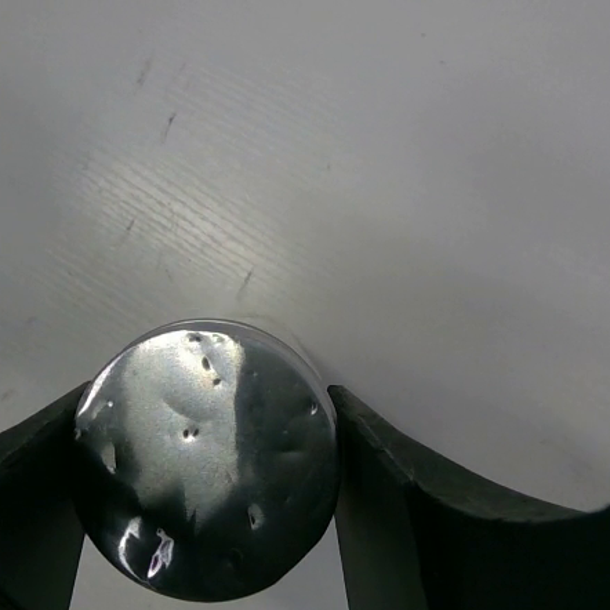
<question>What depth does the camera see the silver lid at?</question>
<answer>approx. 11.3cm</answer>
<question>How much is the width of the silver lid?</question>
<answer>approx. 5.7cm</answer>
